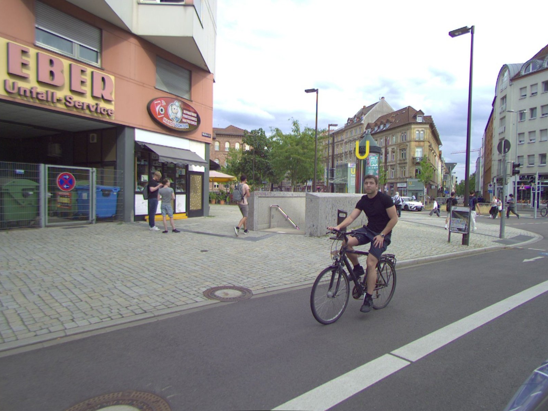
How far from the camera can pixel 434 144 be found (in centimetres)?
7777

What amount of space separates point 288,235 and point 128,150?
706 centimetres

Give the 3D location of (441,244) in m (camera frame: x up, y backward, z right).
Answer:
(-1.18, -10.71, 5.27)

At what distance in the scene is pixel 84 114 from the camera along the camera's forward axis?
1148 centimetres

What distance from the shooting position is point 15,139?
1706 centimetres

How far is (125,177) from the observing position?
42.1 feet

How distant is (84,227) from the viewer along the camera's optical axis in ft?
34.1

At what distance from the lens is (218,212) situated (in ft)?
61.2

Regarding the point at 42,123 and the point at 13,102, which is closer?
the point at 13,102

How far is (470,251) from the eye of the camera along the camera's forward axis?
10354mm

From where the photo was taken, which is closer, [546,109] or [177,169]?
[177,169]

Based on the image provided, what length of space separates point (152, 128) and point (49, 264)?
28.7 feet

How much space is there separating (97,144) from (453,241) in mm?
13777

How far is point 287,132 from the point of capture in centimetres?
3104

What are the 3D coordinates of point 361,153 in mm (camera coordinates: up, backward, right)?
(3203, -21737, 5565)

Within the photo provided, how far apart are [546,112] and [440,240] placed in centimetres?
4404

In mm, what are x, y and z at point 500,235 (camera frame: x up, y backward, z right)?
(-1193, -13985, 9280)

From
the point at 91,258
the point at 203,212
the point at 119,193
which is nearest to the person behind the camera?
the point at 91,258

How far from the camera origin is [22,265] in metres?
6.08

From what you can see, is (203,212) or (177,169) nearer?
(177,169)

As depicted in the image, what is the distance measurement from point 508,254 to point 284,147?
18663 mm

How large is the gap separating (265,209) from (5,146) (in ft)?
46.7

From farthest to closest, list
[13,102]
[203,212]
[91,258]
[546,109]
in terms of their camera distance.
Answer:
[546,109], [203,212], [13,102], [91,258]
